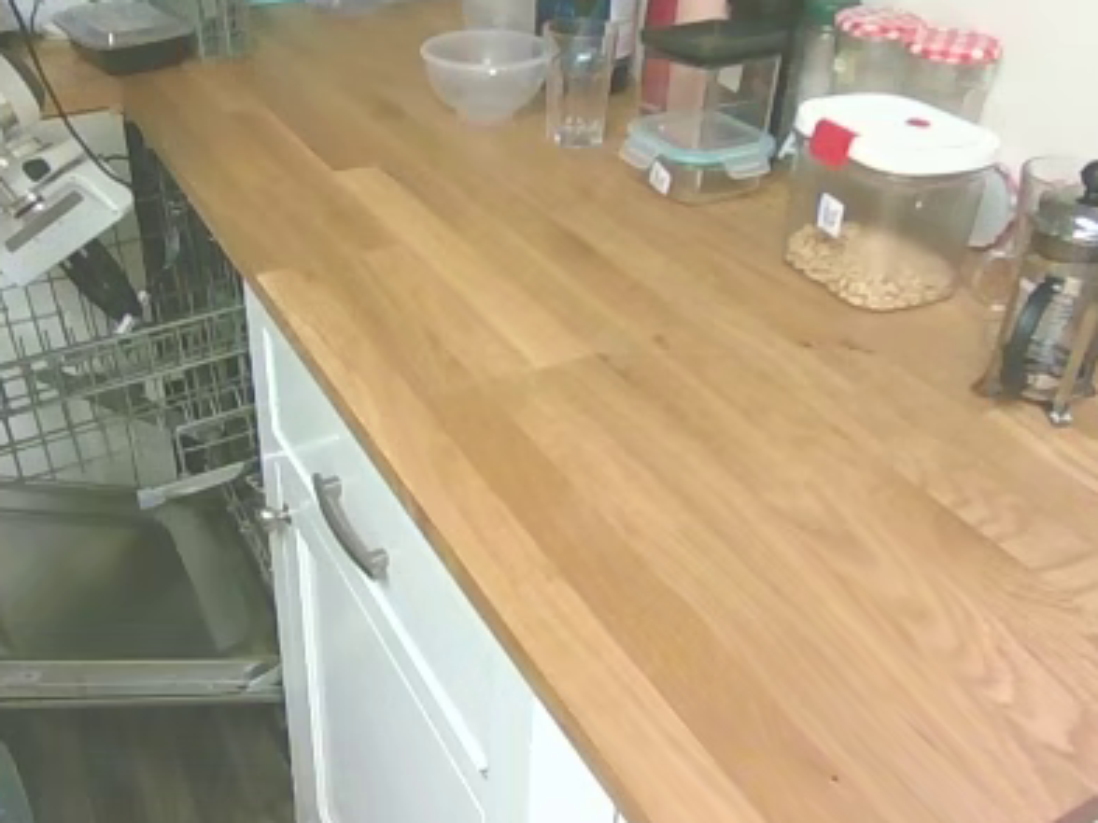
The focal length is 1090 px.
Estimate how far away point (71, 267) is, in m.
1.25
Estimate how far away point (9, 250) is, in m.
1.26
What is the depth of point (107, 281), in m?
1.25
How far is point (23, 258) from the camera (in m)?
1.26
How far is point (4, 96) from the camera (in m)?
1.10
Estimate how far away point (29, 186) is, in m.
1.19
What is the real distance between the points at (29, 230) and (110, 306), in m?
0.12
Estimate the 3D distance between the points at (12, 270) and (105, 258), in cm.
11.7
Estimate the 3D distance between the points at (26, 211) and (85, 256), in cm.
7.9
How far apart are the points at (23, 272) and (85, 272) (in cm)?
8.0
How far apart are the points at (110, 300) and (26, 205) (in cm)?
14.0
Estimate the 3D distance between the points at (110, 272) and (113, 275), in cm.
0.5
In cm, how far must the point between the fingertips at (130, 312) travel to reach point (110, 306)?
2.3
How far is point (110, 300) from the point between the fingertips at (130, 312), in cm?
2.6
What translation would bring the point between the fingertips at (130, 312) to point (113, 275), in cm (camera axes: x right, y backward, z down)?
-1.4, 2.0, -4.2
